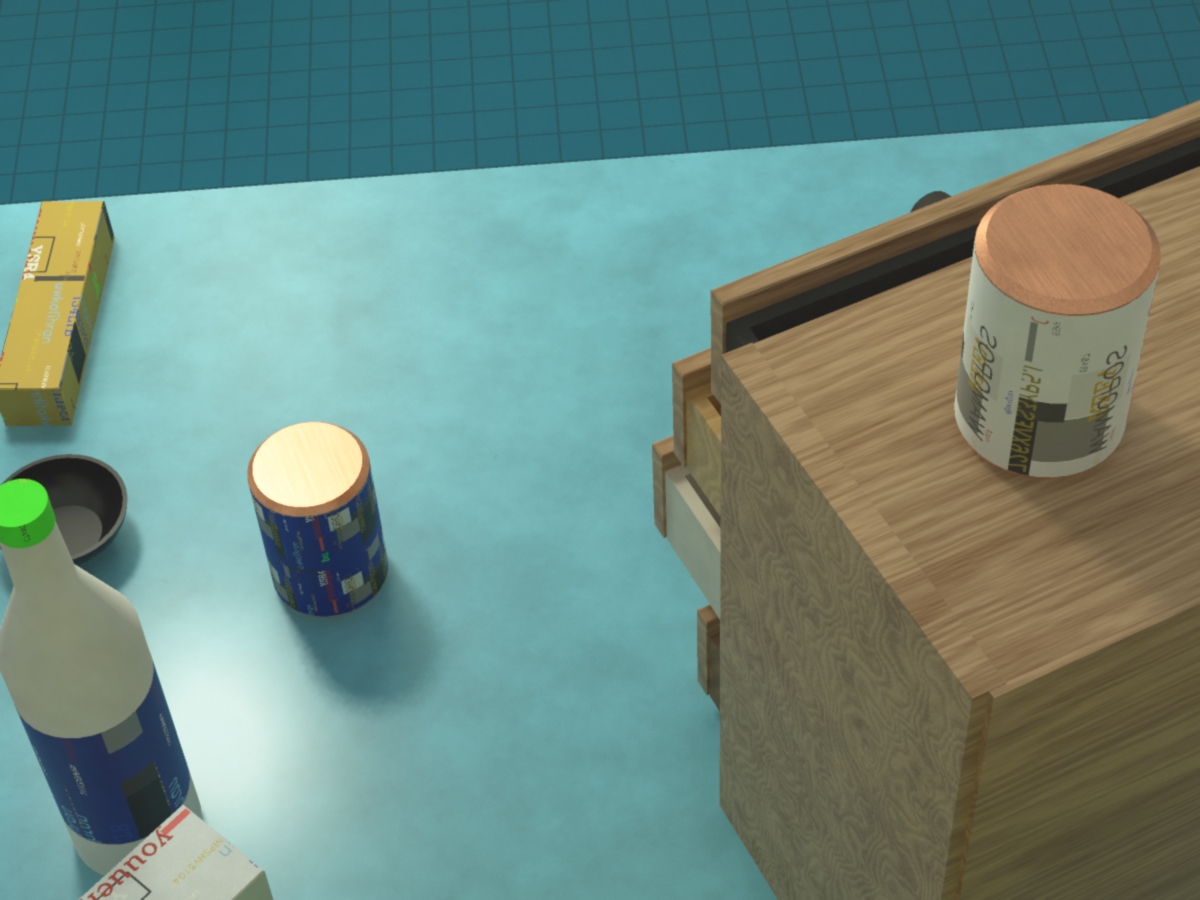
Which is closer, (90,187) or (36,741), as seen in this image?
(36,741)

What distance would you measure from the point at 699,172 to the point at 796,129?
948 millimetres

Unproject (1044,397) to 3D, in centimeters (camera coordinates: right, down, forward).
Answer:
(18.3, -2.2, 92.7)

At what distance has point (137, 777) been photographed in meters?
1.235

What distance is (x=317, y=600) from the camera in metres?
1.403

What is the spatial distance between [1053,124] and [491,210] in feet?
3.679

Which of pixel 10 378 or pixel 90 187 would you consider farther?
pixel 90 187

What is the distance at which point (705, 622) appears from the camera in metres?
1.296

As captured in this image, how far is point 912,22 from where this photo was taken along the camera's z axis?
8.879 ft

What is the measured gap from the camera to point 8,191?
2.576 m

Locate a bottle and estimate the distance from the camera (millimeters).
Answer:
(86, 690), 1164 millimeters

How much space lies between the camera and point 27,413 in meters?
1.524

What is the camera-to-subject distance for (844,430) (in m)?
0.993

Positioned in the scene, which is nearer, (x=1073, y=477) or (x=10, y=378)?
(x=1073, y=477)

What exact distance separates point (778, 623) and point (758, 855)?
241mm

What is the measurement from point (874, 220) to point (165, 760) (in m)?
0.672

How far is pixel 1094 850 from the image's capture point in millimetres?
1057

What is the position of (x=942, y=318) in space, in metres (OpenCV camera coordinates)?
(0.157, -0.060, 1.034)
